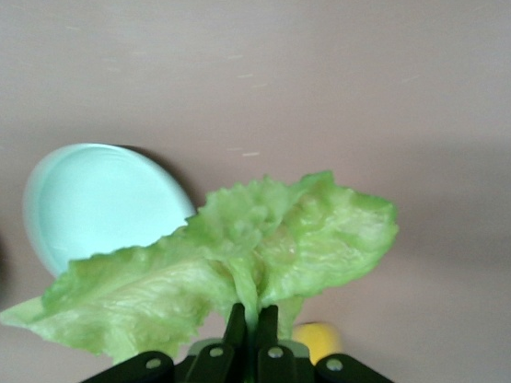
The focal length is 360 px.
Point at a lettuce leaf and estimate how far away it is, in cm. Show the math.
Pixel: (269, 241)
Opposite edges: (79, 348), (383, 200)
Apparent span = sqrt((383 - 79)^2 + (348 - 200)^2) = 338 px
Actual span: about 15.2 cm
Depth = focal length * actual span / apparent span = 360 * 15.2 / 338 = 16.2 cm
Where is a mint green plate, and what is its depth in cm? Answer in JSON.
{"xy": [98, 199], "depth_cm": 40.8}
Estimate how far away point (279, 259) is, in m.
0.163
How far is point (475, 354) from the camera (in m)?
0.400
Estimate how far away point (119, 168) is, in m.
0.390
